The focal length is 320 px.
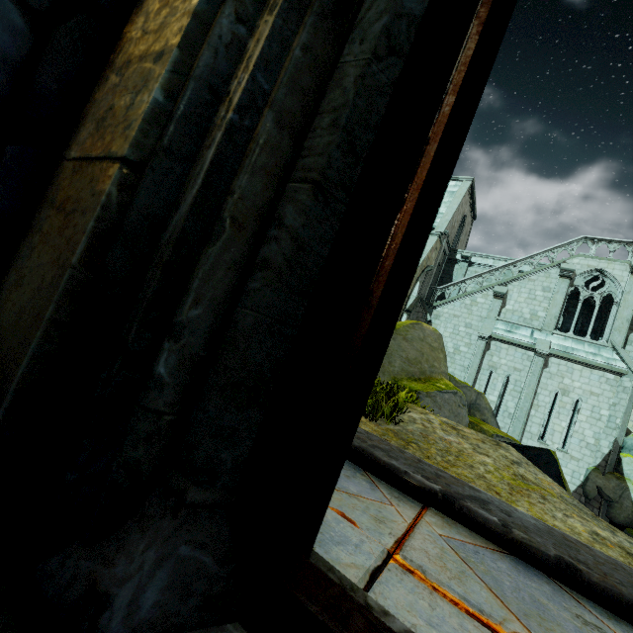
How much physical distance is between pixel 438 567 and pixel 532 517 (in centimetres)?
144

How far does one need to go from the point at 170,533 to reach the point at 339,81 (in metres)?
0.92

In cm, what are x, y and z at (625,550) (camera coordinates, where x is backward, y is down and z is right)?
(-296, 218, 289)

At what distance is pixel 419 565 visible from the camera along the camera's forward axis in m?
1.36

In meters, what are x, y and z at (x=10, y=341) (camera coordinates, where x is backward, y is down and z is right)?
(-0.64, 0.05, -0.61)

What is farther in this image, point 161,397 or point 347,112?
point 347,112

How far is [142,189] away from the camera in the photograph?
605mm

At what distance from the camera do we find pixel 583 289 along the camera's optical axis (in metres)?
19.5

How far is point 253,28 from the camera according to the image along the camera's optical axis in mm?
674

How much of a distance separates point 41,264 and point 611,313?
25.4 meters

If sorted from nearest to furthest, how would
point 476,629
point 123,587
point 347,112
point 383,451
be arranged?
point 123,587
point 347,112
point 476,629
point 383,451

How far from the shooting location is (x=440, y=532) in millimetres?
1764

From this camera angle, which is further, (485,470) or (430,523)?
(485,470)

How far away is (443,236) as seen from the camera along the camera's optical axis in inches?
937

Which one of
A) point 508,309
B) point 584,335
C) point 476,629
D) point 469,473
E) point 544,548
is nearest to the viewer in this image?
point 476,629

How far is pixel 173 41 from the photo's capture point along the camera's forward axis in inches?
25.9

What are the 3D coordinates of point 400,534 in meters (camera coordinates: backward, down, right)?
(-1.59, 1.10, 0.42)

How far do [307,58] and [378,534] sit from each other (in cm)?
181

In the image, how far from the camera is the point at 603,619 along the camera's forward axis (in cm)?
152

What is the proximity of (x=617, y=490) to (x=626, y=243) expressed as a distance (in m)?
13.9

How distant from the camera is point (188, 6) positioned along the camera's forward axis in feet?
2.20

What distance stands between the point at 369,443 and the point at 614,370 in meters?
21.3

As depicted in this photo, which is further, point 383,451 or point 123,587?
point 383,451
